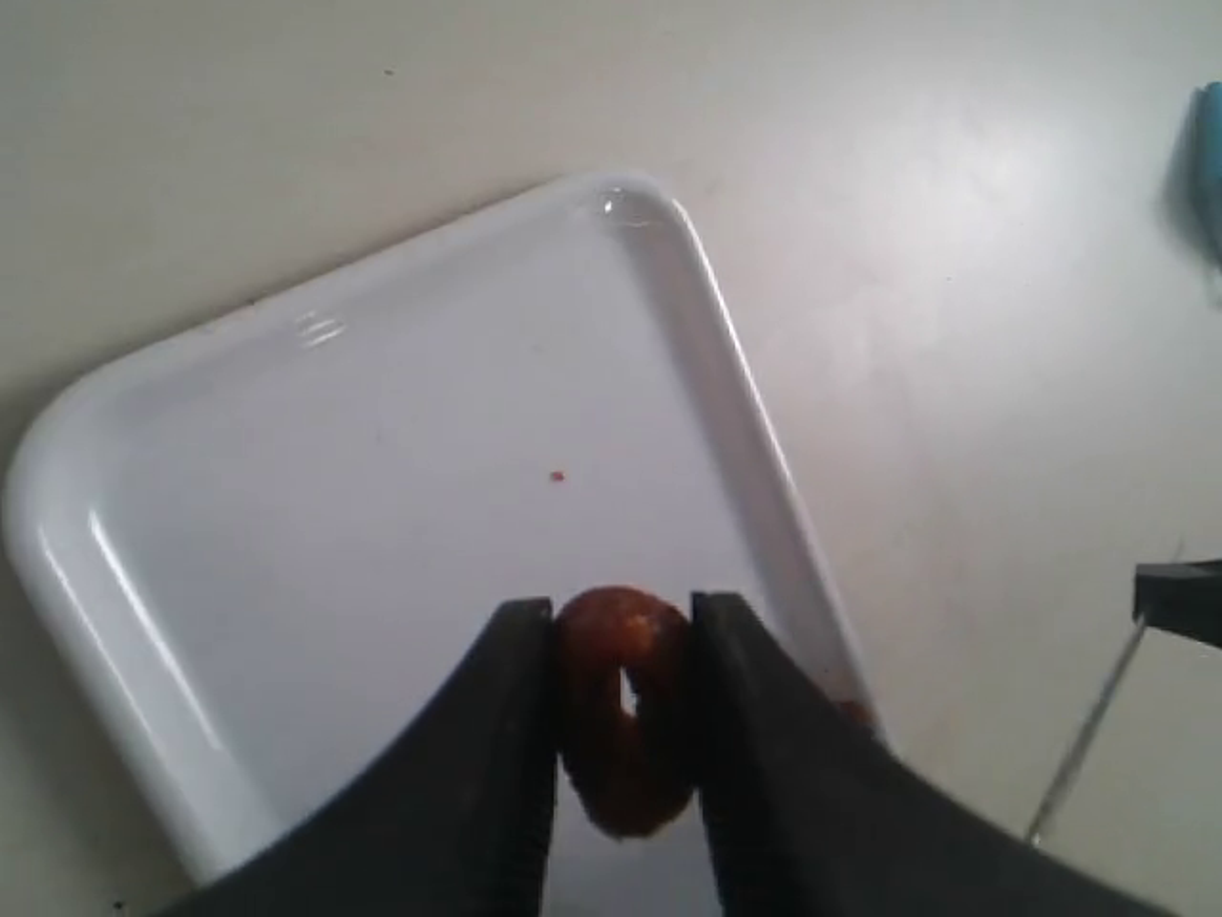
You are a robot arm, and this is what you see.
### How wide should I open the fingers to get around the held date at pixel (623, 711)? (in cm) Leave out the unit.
1.5

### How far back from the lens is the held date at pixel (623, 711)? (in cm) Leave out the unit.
10.9

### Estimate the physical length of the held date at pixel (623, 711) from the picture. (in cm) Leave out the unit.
2.8

